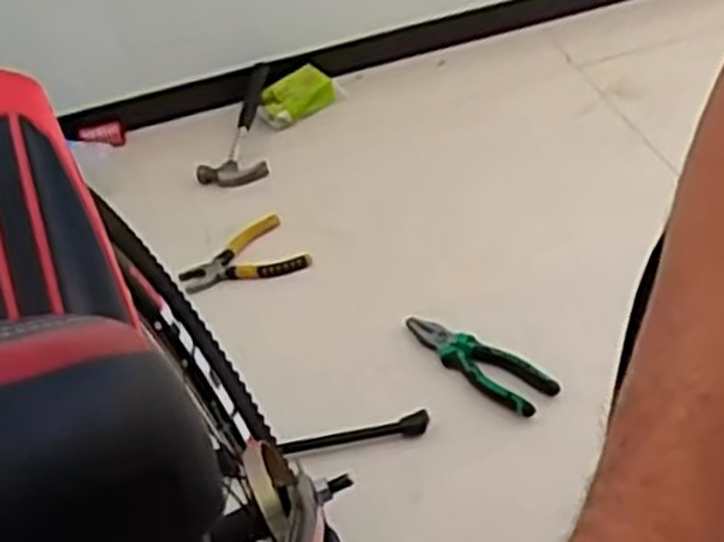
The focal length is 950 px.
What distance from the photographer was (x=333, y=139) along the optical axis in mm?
1339

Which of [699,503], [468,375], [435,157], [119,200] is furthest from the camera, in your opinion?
[435,157]

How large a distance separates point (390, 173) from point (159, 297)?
0.630m

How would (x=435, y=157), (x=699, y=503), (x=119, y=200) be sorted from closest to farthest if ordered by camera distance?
(x=699, y=503), (x=119, y=200), (x=435, y=157)

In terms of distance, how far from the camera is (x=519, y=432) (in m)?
0.935

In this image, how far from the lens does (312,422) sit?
0.943m

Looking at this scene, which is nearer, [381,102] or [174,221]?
[174,221]

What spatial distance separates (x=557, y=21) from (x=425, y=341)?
2.146 ft

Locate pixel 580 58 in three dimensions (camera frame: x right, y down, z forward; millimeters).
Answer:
(319, -307, 1421)

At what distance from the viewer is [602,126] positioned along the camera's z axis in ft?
4.458

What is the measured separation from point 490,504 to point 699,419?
63.0 cm

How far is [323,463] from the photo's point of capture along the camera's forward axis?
0.914m

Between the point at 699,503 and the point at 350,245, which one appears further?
the point at 350,245

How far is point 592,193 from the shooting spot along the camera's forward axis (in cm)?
129.1

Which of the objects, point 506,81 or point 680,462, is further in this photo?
point 506,81

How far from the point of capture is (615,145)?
133.6 centimetres

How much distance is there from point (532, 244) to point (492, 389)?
34.5cm

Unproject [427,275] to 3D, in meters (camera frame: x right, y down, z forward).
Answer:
(0.084, 0.007, 1.233)

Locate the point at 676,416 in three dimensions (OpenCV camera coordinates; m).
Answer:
(0.093, 0.043, 0.276)

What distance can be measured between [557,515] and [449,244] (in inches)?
19.05

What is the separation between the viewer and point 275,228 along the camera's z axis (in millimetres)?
1208

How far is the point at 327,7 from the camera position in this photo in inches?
54.67

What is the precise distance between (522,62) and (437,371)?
0.607 metres
